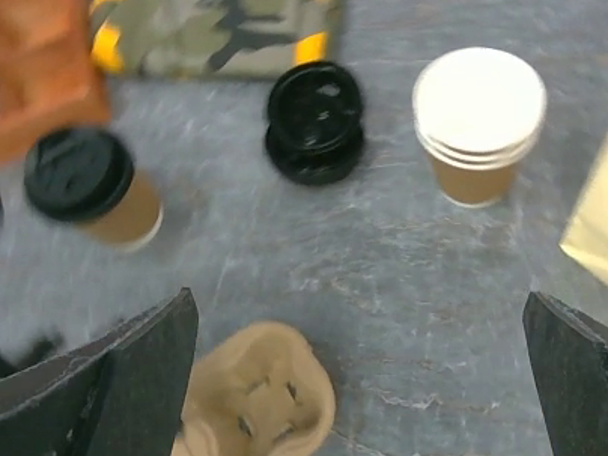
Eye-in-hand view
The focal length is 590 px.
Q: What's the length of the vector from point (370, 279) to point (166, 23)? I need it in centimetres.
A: 34.5 centimetres
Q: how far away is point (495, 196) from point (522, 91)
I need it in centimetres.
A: approx 11.1 centimetres
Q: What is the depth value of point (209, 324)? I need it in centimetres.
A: About 50.9 centimetres from the camera.
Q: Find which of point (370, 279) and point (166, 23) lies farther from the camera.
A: Point (166, 23) is deeper.
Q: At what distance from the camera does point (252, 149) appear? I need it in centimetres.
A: The depth is 57.4 centimetres.
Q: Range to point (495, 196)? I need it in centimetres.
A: It's roughly 48.3 centimetres from the lens.
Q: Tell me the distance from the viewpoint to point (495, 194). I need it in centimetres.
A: Looks like 47.8 centimetres.
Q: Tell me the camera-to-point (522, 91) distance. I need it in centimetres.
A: It's about 39.7 centimetres away.
